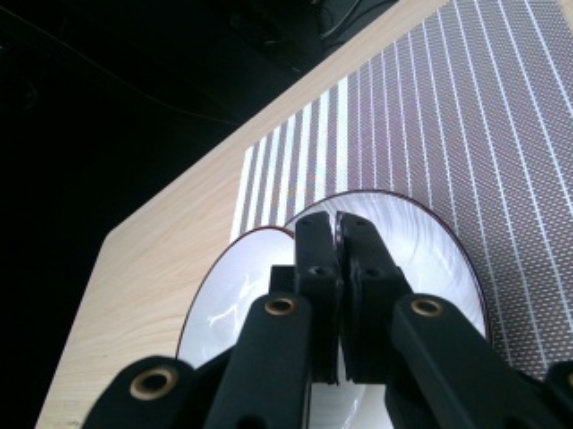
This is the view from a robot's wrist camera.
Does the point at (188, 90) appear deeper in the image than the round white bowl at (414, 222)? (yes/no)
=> yes
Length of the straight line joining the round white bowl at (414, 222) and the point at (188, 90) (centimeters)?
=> 149 centimeters
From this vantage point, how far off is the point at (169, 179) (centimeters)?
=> 161 centimeters
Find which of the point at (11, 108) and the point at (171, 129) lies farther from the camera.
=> the point at (171, 129)
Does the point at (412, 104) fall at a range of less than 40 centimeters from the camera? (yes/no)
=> yes
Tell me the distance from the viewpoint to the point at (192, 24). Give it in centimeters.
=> 139 centimeters
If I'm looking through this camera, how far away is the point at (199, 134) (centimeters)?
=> 164 centimeters
